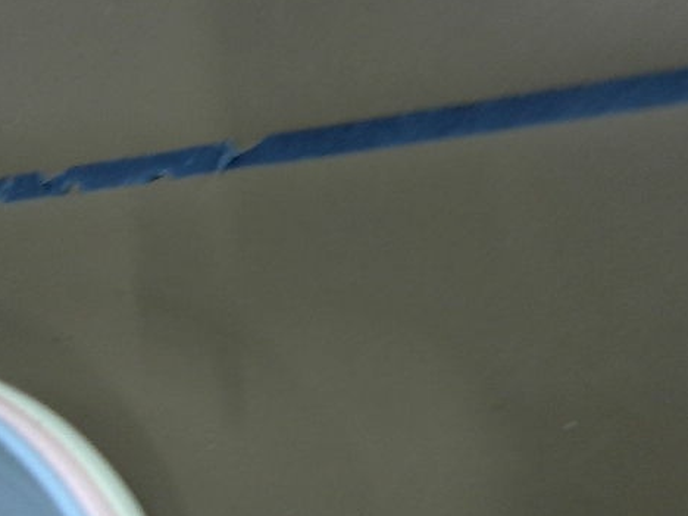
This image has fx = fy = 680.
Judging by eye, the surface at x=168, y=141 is 24.9 cm from the camera.
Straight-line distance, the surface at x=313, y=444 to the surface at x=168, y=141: 12.0 cm.
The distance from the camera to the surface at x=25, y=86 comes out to 26.8 cm.
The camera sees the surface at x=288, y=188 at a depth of 23.5 cm.
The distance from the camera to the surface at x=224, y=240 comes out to 24.3 cm.
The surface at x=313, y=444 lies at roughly 23.3 cm from the camera.
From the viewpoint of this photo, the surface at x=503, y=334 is 21.6 cm away.
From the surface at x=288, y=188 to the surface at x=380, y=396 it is 7.7 cm.
